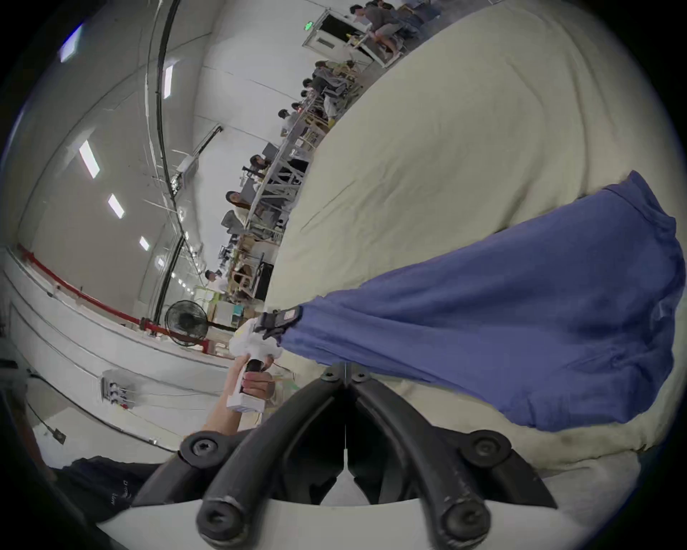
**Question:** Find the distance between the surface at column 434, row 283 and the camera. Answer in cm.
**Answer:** 23.3 centimeters.

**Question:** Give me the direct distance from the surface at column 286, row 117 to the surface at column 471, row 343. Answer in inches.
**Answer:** 206.6 inches.

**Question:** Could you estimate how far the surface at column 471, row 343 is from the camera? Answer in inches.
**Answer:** 7.2 inches.

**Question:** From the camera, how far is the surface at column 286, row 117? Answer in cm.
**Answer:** 362.8 centimeters.

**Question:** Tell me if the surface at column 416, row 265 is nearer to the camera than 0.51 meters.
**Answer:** Yes.

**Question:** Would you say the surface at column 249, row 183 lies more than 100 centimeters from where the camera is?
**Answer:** Yes.

